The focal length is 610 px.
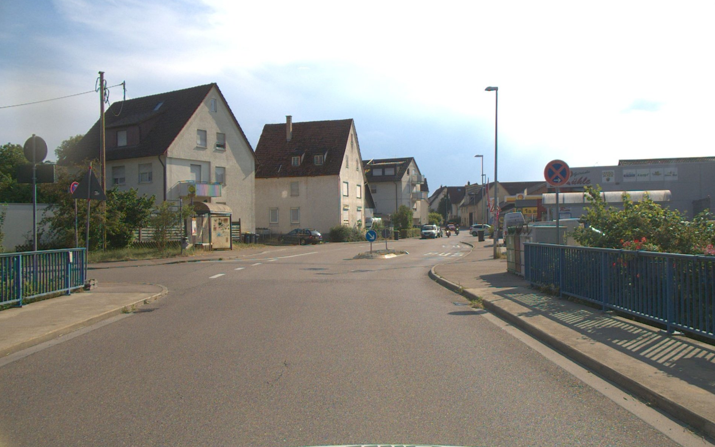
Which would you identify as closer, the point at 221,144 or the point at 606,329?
the point at 606,329

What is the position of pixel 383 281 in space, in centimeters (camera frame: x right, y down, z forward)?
(70, 151, 1655)

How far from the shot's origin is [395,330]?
8677mm

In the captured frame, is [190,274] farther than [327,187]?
No

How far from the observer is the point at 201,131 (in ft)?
154

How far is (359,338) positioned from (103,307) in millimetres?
5996

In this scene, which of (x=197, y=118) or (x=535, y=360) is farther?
(x=197, y=118)

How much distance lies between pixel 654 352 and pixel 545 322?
227 centimetres

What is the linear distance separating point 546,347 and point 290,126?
62175 millimetres

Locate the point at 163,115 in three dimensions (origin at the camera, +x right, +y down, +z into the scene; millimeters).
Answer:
(-15223, -8096, 48006)

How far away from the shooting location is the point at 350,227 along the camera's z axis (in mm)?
61592

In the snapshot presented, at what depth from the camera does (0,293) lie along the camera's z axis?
11388 millimetres

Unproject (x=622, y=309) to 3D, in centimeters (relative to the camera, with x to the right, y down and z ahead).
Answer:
(449, 140, 1036)

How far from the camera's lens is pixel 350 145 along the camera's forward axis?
67108 millimetres

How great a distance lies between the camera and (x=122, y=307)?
38.6 feet

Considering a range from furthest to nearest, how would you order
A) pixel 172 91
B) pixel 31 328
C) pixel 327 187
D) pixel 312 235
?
pixel 327 187 > pixel 312 235 > pixel 172 91 > pixel 31 328

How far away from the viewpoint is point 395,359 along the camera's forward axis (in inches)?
276

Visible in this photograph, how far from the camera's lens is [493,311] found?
426 inches

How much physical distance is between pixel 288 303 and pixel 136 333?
11.2ft

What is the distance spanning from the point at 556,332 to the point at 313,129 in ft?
202

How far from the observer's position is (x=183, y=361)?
22.9 feet

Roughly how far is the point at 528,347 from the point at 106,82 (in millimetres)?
30646

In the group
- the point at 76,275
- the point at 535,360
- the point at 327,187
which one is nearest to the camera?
the point at 535,360
